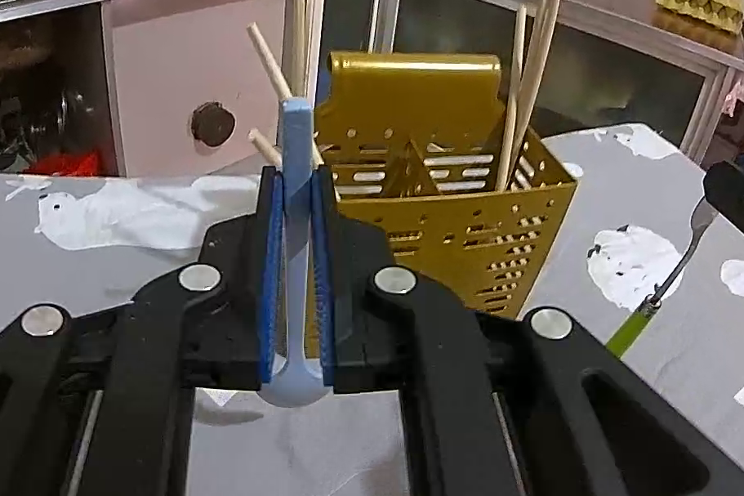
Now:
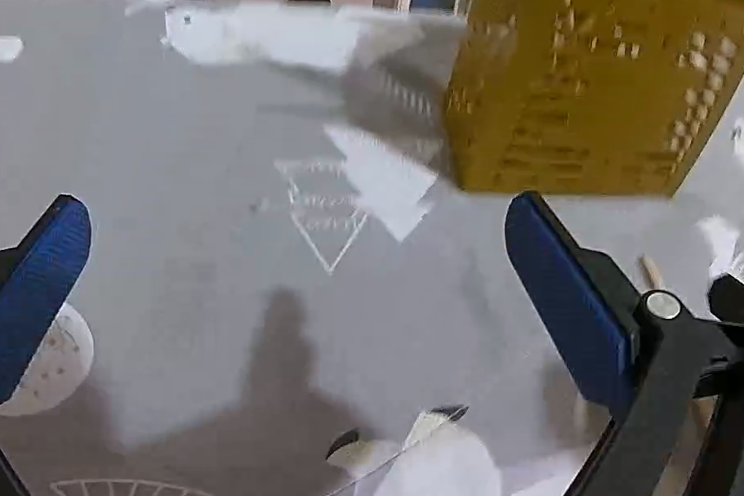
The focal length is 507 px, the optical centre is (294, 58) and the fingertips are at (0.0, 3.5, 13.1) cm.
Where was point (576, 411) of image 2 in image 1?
out of view
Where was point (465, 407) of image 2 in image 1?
out of view
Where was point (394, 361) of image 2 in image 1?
out of view
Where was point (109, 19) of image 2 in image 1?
out of view
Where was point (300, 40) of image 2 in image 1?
[149, 220]
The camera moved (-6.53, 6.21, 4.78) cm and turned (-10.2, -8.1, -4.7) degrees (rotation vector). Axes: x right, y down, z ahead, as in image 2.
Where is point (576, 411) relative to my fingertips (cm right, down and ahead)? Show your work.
Match in image 1: out of view, so can't triangulate
Depth ~ 14.1 cm
Right of the camera ~ 11.3 cm
Down from the camera ~ 14.1 cm
From the fingertips = (right, down, depth) - fingertips = (11.3, 14.1, 14.1) - (0.0, 3.5, 13.1) = (11.3, 10.6, 1.0) cm
Between the fingers? no
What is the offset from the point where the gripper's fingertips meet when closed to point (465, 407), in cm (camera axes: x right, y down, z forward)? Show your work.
Match in image 1: out of view, so can't triangulate
Depth ~ 14.9 cm
Right of the camera ~ 6.4 cm
Down from the camera ~ 13.1 cm
From the fingertips = (right, down, depth) - fingertips = (6.4, 13.1, 14.9) - (0.0, 3.5, 13.1) = (6.4, 9.6, 1.8) cm
Between the fingers? no
